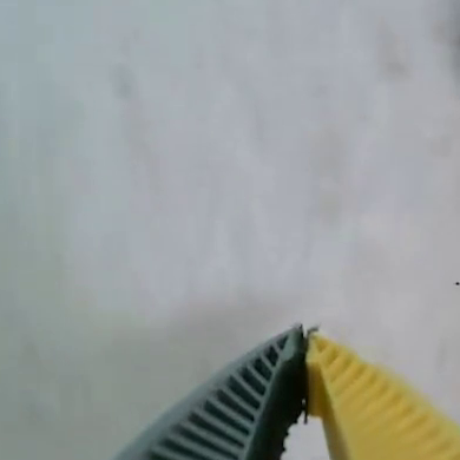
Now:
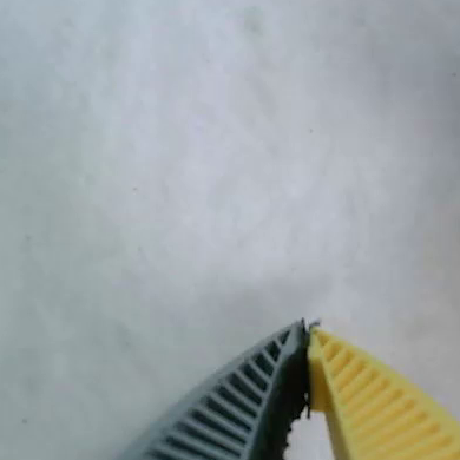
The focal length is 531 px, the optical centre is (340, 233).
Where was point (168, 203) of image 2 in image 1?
[66, 262]
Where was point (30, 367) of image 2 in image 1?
out of view
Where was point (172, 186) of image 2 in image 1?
[69, 246]
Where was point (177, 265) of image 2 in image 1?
[82, 322]
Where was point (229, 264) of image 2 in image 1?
[134, 312]
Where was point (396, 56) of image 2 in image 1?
[270, 85]
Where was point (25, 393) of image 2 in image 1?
out of view
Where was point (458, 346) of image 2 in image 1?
[367, 350]
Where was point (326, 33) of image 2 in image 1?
[200, 75]
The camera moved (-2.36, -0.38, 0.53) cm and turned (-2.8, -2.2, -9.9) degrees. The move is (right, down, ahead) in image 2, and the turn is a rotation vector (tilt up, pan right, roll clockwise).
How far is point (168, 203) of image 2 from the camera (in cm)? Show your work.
In image 1: (66, 262)
Lens distortion: small
With the camera's turn undone = (66, 262) rotated by (2.8, 2.2, 9.9) degrees = (92, 191)
Shift in x = 92 - 168 = -76 px
Pixels from centre = 92 - 340 = -248 px
Depth = (focal length * move right - pixels from centre * move ahead) / shift = (531 * (-2.36) - (-248) * 0.53) / (-76) = (-1253.16 - (-131.44)) / (-76) = -1121.72 / (-76) = 14.8 cm
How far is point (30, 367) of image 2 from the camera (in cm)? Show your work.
In image 1: out of view, so can't triangulate
Depth by eye: about 14.2 cm
